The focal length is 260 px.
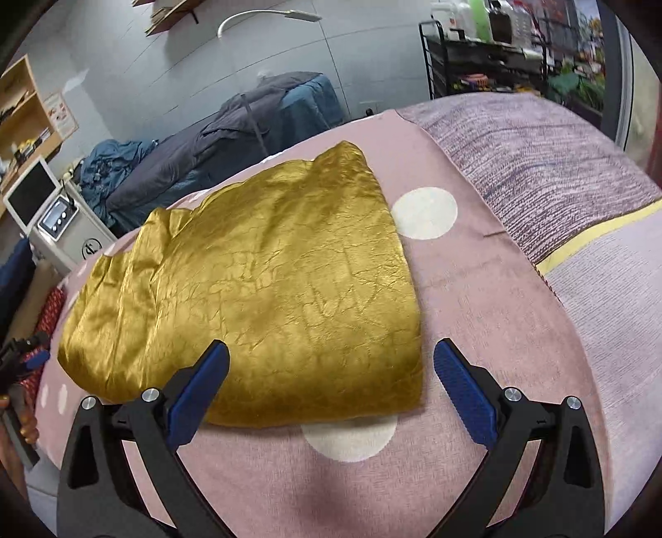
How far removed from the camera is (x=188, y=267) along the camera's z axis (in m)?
0.183

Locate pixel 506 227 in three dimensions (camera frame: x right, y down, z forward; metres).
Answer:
(0.141, -0.034, 0.168)

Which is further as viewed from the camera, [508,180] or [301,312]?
[508,180]

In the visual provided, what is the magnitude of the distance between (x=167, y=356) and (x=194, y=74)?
1764mm

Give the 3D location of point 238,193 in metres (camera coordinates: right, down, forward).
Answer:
(-0.096, -0.079, 0.244)

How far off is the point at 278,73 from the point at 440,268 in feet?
4.691

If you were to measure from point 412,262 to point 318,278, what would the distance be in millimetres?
84

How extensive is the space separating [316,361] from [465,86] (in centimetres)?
75.3

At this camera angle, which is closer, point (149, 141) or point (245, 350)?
point (245, 350)

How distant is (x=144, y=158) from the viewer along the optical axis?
1348 mm

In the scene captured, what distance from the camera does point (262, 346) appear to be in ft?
0.461

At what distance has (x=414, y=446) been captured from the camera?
0.118 metres

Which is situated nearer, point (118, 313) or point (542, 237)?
point (542, 237)

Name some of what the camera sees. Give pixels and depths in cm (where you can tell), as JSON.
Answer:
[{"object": "grey striped blanket", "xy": [538, 165], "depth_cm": 15.9}, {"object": "white machine", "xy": [54, 219]}]

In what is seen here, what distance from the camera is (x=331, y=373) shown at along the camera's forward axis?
0.128m

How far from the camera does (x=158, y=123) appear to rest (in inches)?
54.77

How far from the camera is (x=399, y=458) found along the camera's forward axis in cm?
11.7

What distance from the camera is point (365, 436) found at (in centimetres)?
13.3
